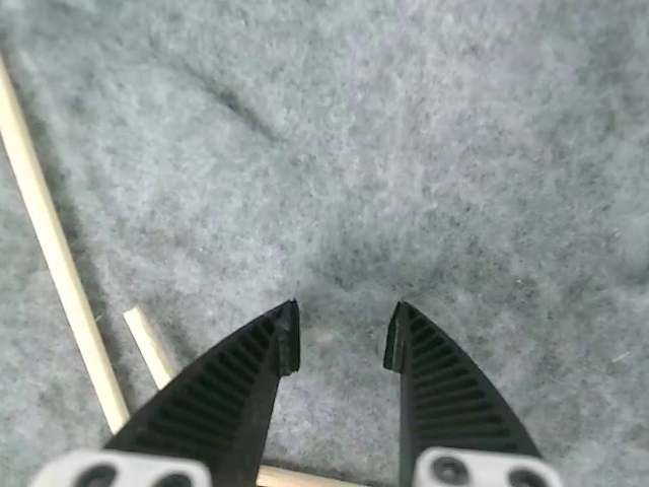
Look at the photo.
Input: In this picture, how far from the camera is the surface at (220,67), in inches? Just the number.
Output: 4.5
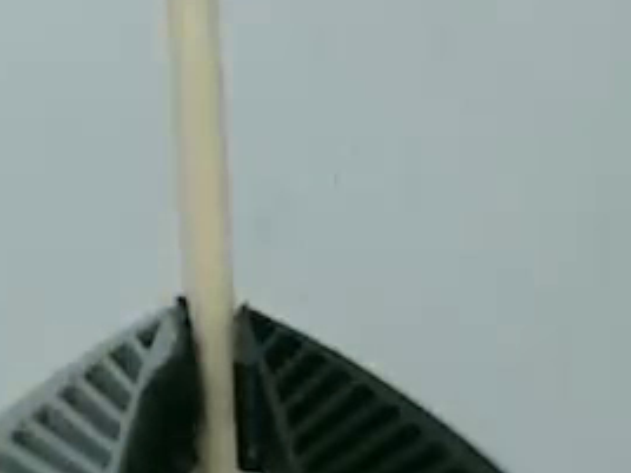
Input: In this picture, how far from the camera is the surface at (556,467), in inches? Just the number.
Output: 18.8
